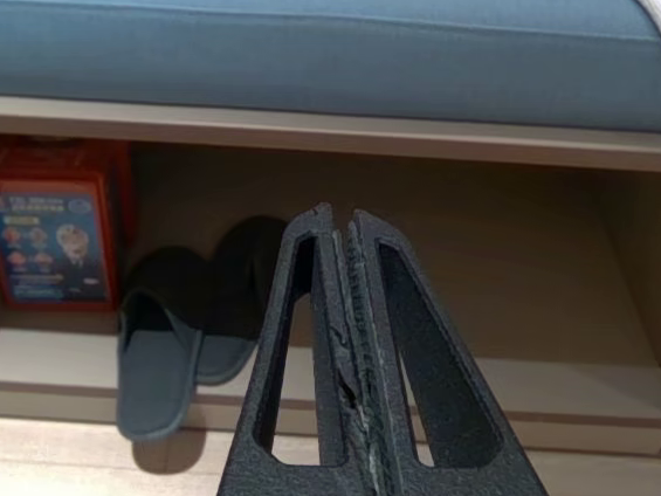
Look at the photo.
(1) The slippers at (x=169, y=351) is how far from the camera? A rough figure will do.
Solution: Approximately 85 cm
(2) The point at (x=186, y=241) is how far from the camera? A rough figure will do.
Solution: Approximately 100 cm
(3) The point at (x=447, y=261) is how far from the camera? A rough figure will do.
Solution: Approximately 102 cm
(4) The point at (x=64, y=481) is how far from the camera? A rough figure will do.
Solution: Approximately 83 cm
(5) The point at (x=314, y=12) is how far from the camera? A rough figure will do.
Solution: Approximately 57 cm
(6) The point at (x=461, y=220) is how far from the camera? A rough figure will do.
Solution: Approximately 108 cm
